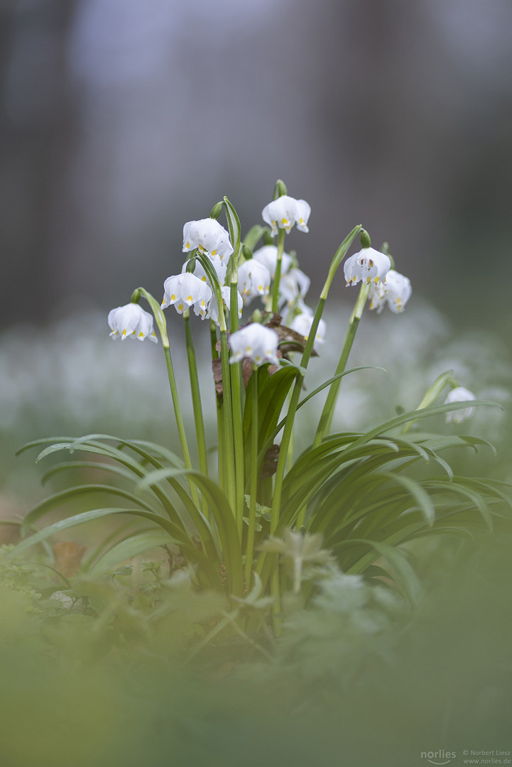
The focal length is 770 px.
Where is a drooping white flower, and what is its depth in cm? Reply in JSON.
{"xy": [207, 238], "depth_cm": 35.9}
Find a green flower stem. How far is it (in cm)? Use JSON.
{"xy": [301, 377], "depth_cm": 37.6}
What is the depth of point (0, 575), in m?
0.418
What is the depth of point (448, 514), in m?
0.382
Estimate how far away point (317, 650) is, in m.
0.297
